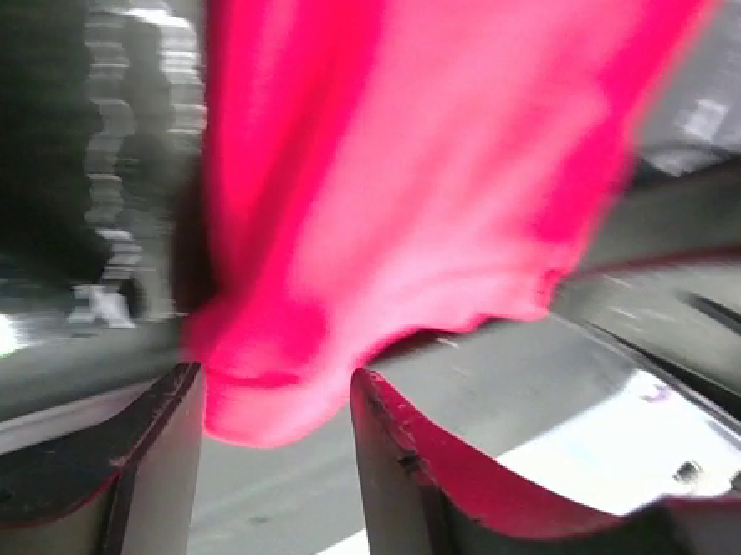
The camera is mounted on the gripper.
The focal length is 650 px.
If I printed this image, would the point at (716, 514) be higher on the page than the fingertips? No
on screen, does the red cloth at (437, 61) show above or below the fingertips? Above
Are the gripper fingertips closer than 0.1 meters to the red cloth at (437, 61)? Yes
